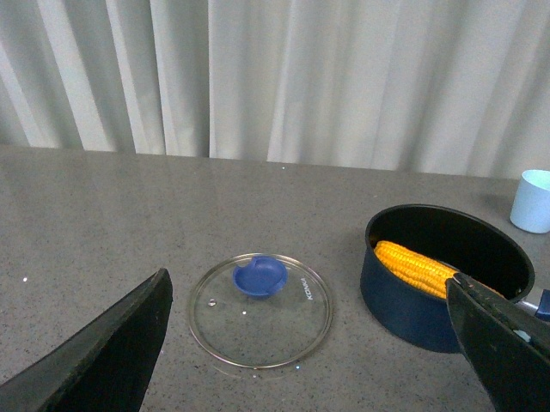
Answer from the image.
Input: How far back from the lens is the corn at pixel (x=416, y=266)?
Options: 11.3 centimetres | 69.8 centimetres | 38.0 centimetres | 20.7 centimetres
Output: 38.0 centimetres
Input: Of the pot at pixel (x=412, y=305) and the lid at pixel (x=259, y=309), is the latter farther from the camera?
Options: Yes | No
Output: Yes
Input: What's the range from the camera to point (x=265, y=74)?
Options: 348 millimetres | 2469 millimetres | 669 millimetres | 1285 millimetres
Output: 669 millimetres
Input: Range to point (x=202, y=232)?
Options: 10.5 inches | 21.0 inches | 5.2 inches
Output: 21.0 inches
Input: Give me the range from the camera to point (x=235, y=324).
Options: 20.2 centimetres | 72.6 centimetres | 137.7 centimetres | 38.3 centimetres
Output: 38.3 centimetres
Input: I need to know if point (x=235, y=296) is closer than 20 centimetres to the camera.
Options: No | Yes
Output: No
